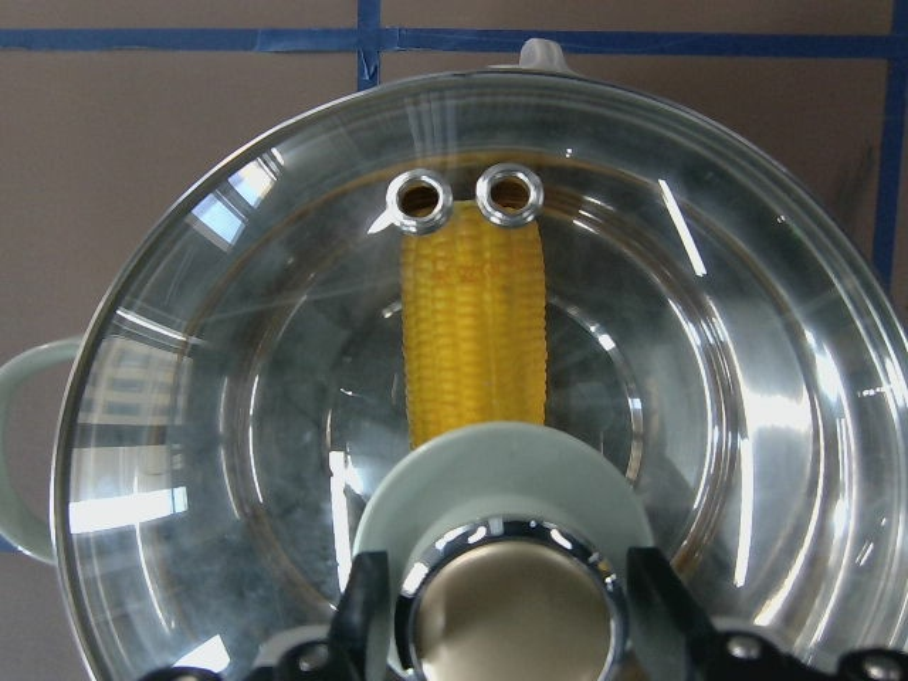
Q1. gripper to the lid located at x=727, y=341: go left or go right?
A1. Right.

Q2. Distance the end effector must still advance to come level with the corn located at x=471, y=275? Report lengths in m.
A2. 0.061m.

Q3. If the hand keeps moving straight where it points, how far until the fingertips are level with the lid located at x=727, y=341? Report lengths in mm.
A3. 78mm.

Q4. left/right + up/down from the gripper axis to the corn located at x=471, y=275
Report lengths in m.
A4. 0.008m left, then 0.075m up.

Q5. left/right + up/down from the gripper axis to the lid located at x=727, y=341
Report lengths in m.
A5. 0.084m right, then 0.052m up.

